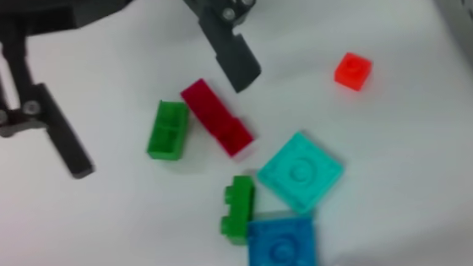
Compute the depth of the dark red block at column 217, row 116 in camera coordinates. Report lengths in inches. About 11.2 in
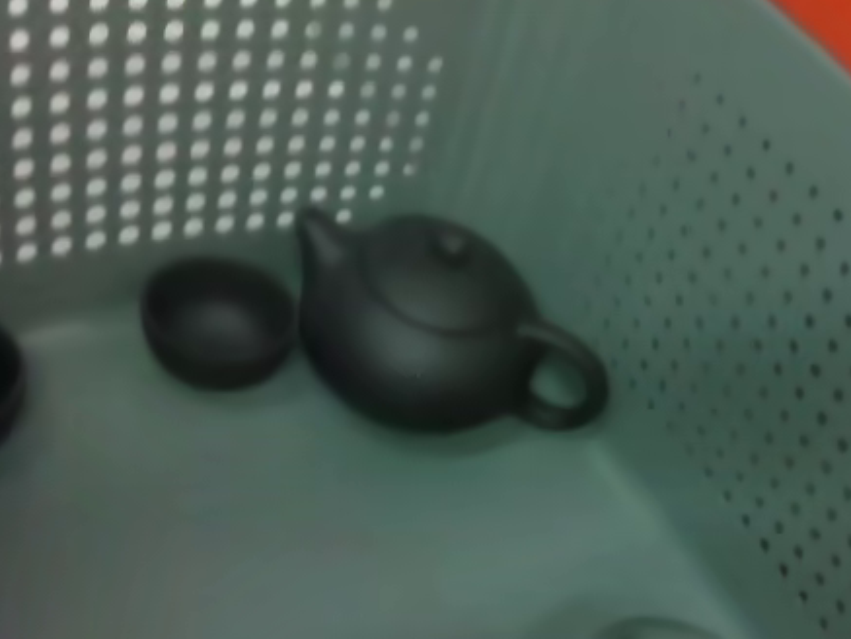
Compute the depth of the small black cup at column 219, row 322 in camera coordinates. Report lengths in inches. About 15.0 in
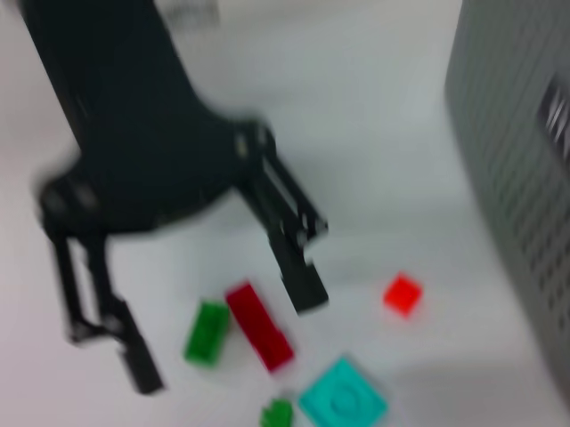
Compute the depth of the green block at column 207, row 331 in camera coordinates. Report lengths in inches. About 11.2 in
